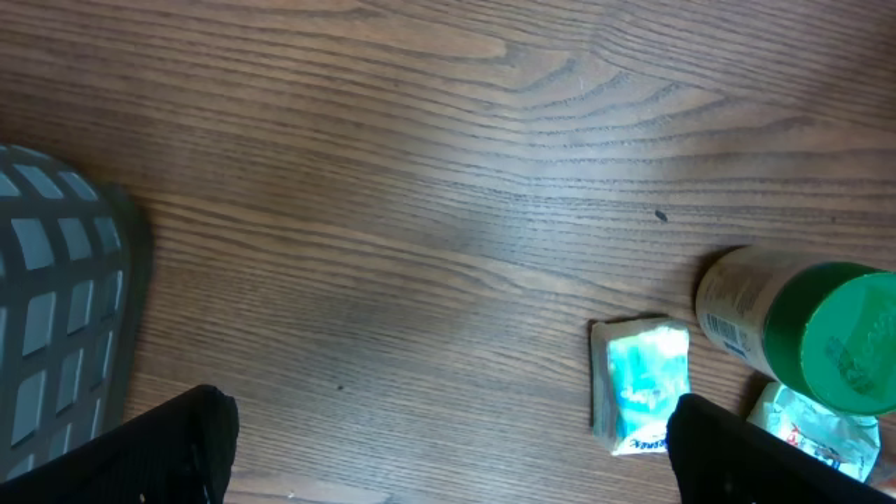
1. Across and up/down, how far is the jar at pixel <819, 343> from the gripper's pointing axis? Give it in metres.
0.160 metres to the right, then 0.048 metres down
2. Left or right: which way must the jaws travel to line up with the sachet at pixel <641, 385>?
right
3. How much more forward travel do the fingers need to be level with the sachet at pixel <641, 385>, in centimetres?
about 12.2 centimetres
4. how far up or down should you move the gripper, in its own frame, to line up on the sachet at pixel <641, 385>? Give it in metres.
0.103 metres down
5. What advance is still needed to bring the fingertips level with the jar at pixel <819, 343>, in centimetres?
about 8.7 centimetres
